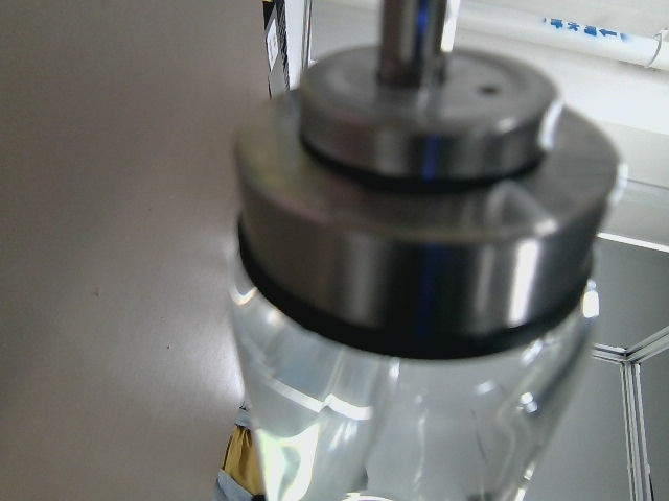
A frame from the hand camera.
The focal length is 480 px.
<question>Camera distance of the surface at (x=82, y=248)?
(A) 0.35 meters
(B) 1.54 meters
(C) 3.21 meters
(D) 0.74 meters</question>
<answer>(A)</answer>
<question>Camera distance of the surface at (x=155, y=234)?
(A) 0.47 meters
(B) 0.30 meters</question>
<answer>(A)</answer>
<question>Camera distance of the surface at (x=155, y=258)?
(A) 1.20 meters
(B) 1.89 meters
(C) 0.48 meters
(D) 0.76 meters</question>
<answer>(C)</answer>
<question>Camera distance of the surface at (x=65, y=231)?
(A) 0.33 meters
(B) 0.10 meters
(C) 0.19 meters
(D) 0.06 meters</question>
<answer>(A)</answer>
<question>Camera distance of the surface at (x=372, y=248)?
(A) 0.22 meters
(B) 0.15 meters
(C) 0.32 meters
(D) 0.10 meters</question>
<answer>(C)</answer>
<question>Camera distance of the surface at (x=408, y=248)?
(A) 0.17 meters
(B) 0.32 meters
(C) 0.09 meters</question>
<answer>(B)</answer>
